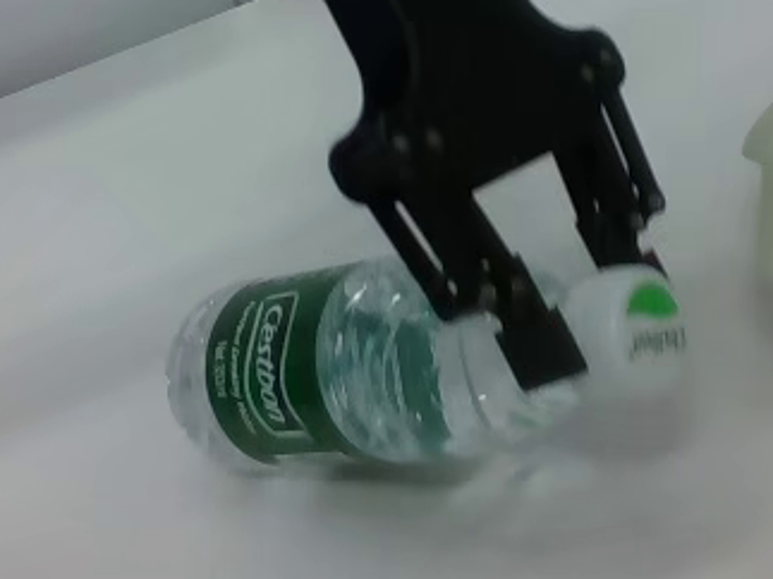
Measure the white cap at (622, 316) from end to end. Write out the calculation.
Physical size ~ 3.3 cm
Edge pixels: (610, 268), (643, 398)
Size in pixels = sqrt((643 - 610)**2 + (398 - 268)**2) = 134 px
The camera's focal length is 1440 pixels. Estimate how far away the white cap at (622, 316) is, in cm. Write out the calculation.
Distance = focal length * physical size / size in pixels = 1440 * 3.3 / 134 = 35.5 cm
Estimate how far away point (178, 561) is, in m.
0.449
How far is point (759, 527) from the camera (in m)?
0.396
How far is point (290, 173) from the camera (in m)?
0.655
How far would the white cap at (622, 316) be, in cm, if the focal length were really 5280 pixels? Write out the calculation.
Distance = focal length * physical size / size in pixels = 5280 * 3.3 / 134 = 130.0 cm
